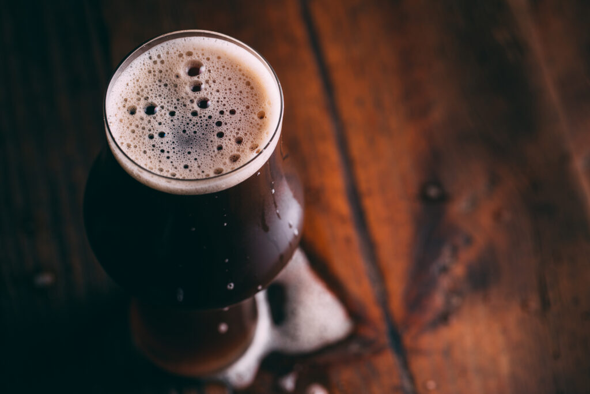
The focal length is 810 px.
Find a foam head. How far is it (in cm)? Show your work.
Position in the image: (193, 112)
Edge pixels: (106, 124), (280, 100)
Span in the image = sqrt((280 - 106)^2 + (124 - 100)^2) = 176 px
True span: about 6.7 cm
Depth = focal length * true span / span in the image = 810 * 6.7 / 176 = 30.8 cm
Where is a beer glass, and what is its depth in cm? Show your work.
Position in the image: (192, 240)
Edge pixels: (190, 375), (199, 30)
Span in the image = sqrt((199 - 190)^2 + (375 - 30)^2) = 345 px
True span: about 13.3 cm
Depth = focal length * true span / span in the image = 810 * 13.3 / 345 = 31.2 cm
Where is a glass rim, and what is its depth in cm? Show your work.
Position in the image: (173, 36)
Edge pixels: (104, 93), (283, 105)
Span in the image = sqrt((283 - 104)^2 + (105 - 93)^2) = 179 px
True span: about 6.8 cm
Depth = focal length * true span / span in the image = 810 * 6.8 / 179 = 30.8 cm
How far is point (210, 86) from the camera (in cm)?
31.4
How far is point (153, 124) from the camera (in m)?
0.31
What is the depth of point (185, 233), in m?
0.30
